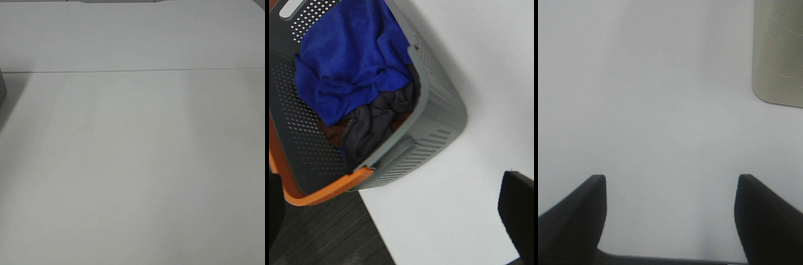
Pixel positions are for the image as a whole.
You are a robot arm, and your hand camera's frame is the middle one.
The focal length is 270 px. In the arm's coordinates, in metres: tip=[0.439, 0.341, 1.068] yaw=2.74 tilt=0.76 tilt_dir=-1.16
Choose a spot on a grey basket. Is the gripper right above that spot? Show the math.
Grey basket: pixel (436, 110)
Going straight down, the gripper lands at: (518, 169)
Error right in the picture ~ -0.061 m
Error up in the picture ~ 0.071 m
Picture right, in the arm's axes = (cos(yaw), sin(yaw)) = (cos(2.74), sin(2.74)) = (-0.920, 0.391)
Picture up, in the arm's axes = (-sin(yaw), cos(yaw)) = (-0.391, -0.920)
Move = error right * picture right + error up * picture up = -0.061 * (-0.920, 0.391) + 0.071 * (-0.391, -0.920) = (0.028, -0.089) m
New position = tip + move = (0.439, 0.341) + (0.028, -0.089) = (0.467, 0.252) m
Distance to move = sqrt(0.028**2 + (-0.089)**2) = 0.093 m
Lined up (within 0.02 m)? 0.093 >= 0.02, so no
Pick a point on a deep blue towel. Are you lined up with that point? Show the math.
Deep blue towel: pixel (350, 58)
Going straight down, the gripper lands at: (518, 169)
Error right in the picture ~ -0.263 m
Error up in the picture ~ 0.197 m
Picture right, in the arm's axes = (cos(yaw), sin(yaw)) = (cos(2.74), sin(2.74)) = (-0.920, 0.391)
Picture up, in the arm's axes = (-sin(yaw), cos(yaw)) = (-0.391, -0.920)
Move = error right * picture right + error up * picture up = -0.263 * (-0.920, 0.391) + 0.197 * (-0.391, -0.920) = (0.165, -0.284) m
New position = tip + move = (0.439, 0.341) + (0.165, -0.284) = (0.604, 0.057) m
Distance to move = sqrt(0.165**2 + (-0.284)**2) = 0.328 m
Lined up (within 0.02 m)? 0.328 >= 0.02, so no
